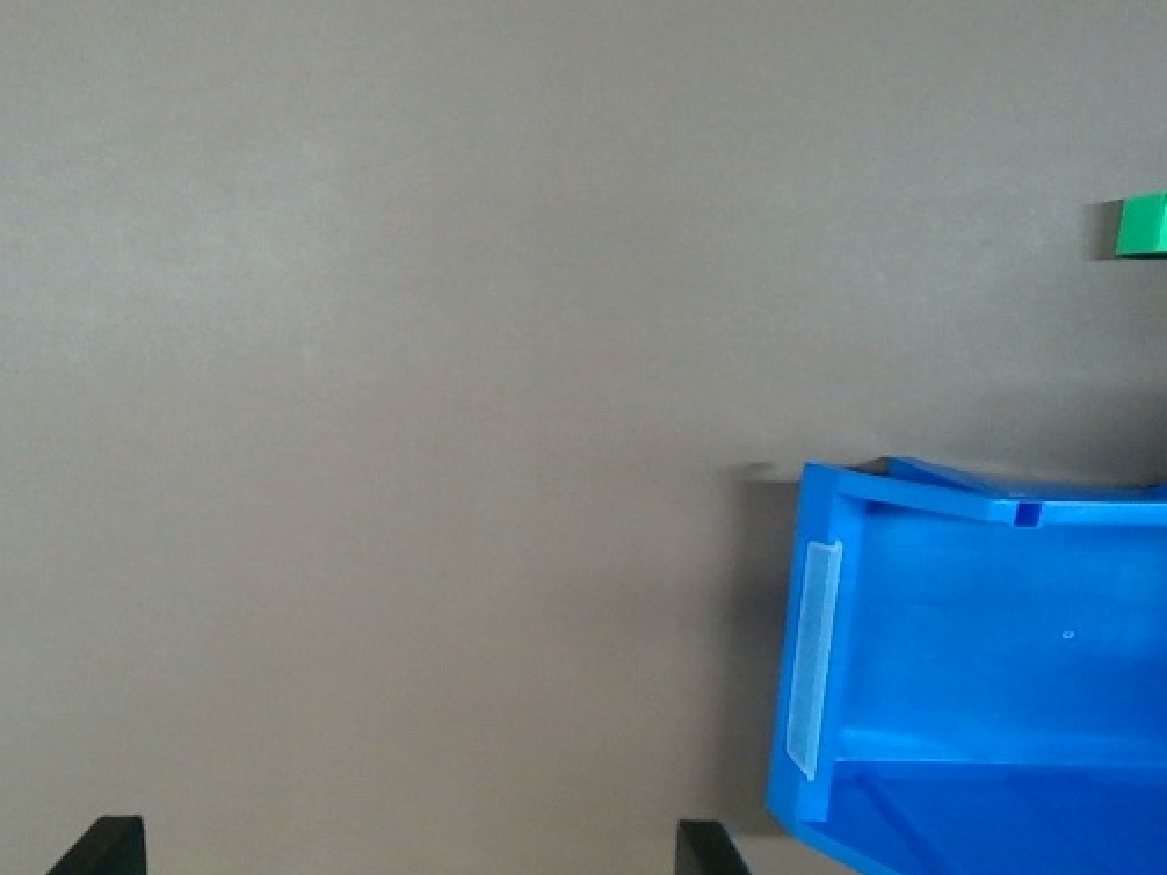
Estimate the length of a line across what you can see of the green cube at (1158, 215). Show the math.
Physical size: about 3.6 cm
Opposite edges: (1158, 193), (1158, 256)
Apparent size = 256 - 193 = 63 px
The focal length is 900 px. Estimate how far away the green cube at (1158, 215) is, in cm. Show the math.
Distance = focal length * physical size / apparent size = 900 * 3.6 / 63 = 51.4 cm
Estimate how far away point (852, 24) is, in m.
0.540
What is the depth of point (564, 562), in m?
0.621
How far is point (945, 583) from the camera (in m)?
0.611
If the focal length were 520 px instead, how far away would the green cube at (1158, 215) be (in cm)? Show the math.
Distance = focal length * physical size / apparent size = 520 * 3.6 / 63 = 29.7 cm
